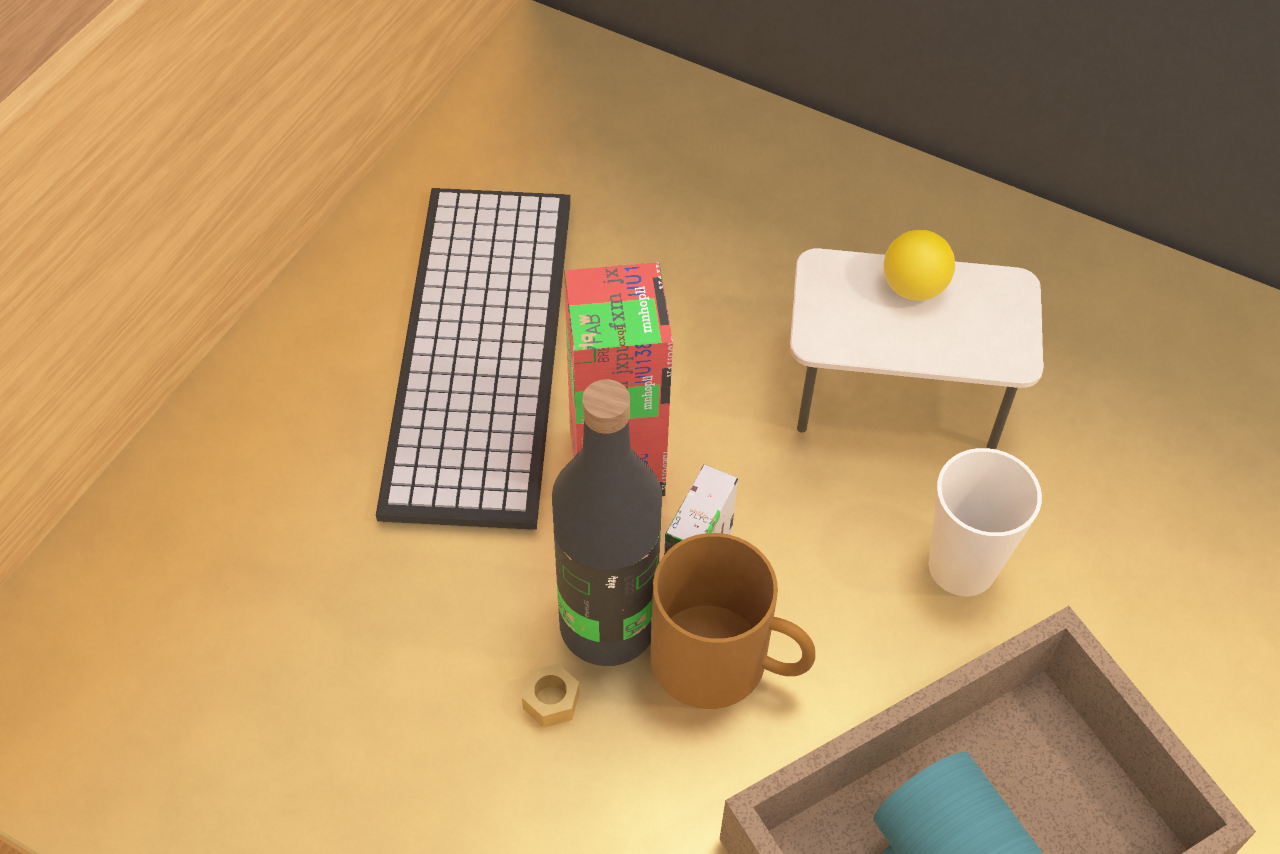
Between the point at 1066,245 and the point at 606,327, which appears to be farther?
the point at 1066,245

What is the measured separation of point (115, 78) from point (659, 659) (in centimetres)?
57.4

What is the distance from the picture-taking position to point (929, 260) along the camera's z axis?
1.26 m

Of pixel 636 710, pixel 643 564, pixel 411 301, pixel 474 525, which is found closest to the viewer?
pixel 643 564

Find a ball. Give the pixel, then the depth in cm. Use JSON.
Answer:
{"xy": [919, 265], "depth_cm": 126.0}

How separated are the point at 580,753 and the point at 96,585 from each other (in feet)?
1.34

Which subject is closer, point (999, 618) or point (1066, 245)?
point (999, 618)

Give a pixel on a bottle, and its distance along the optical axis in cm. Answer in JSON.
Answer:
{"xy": [606, 535], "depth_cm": 107.9}

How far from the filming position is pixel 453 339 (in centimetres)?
139.6

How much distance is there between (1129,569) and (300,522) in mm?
671

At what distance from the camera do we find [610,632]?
1.19 m

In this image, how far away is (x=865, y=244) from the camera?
4.863ft

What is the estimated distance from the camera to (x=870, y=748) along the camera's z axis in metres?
1.14

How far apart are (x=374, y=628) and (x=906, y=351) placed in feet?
1.55

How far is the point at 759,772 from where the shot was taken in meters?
1.19

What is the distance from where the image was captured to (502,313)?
4.622 ft

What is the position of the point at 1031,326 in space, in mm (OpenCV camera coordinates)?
(315, -81, 1290)

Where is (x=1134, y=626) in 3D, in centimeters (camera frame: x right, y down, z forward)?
(38.8, 15.7, 126.1)

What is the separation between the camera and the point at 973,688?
1165 mm
